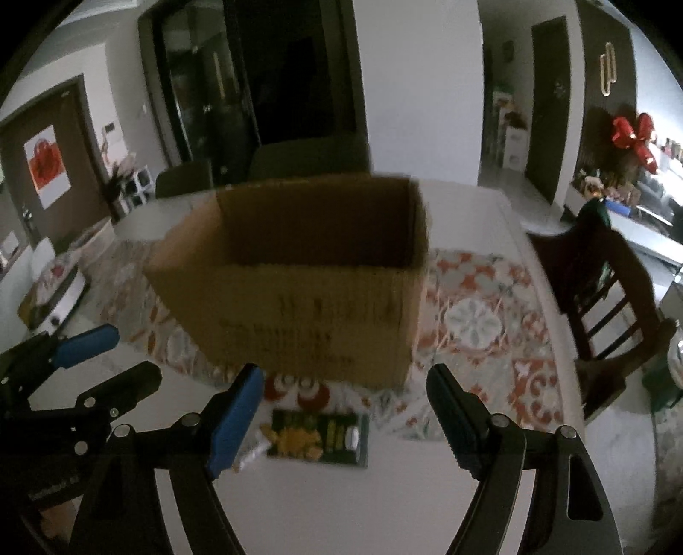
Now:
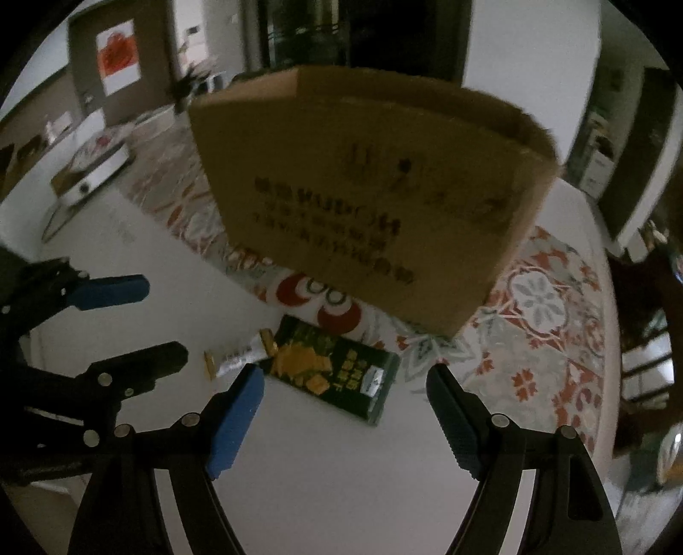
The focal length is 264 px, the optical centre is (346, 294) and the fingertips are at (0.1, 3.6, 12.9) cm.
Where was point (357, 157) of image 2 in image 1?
[285, 304]
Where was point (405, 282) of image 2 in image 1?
[349, 366]
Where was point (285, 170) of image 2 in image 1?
[237, 315]
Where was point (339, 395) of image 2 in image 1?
[332, 455]
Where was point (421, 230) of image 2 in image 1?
[346, 335]
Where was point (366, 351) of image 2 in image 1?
[341, 418]
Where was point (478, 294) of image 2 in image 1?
[404, 358]
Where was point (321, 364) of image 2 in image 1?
[312, 437]
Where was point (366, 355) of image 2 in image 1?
[342, 421]
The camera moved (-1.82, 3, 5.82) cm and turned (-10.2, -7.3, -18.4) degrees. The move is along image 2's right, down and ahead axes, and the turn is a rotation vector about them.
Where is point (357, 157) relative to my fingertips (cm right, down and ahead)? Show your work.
Match in image 1: (285, 304)
Lens distortion: too large to triangulate
Depth by eye: about 10.9 cm
Right of the camera: about 0.5 cm
Down from the camera: about -6.3 cm
Offset = (right, down, depth) - fingertips = (0.5, -6.3, 10.9) - (0.1, 3.6, 12.9) = (0.4, -9.9, -2.0) cm
If I closed now, would that point be between the fingertips? no
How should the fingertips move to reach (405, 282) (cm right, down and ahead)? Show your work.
Match in image 1: (349, 366)
Lens distortion: small
With the camera's turn undone = (349, 366) rotated by (10.2, 7.3, 18.4) degrees = (367, 321)
Disparity in y = 321 - 282 = 39 px
Pixels from centre = 321 - 294 = 27 px
Depth = (focal length * move down - pixels from centre * move ahead) / disparity = (264 * 3 - 27 * 5.82) / 39 = (792 - 157.14) / 39 = 634.86 / 39 = 16.3 cm
Right of the camera = (x - centre x) * depth / focal length = (405 - 346) * 16.3 / 264 = 3.6 cm
Down from the camera = (y - centre y) * depth / focal length = (282 - 294) * 16.3 / 264 = -0.7 cm
Offset = (right, down, depth) - fingertips = (3.6, -0.7, 16.3) - (0.1, 3.6, 12.9) = (3.5, -4.3, 3.4) cm
If I closed now, would that point be between the fingertips? no
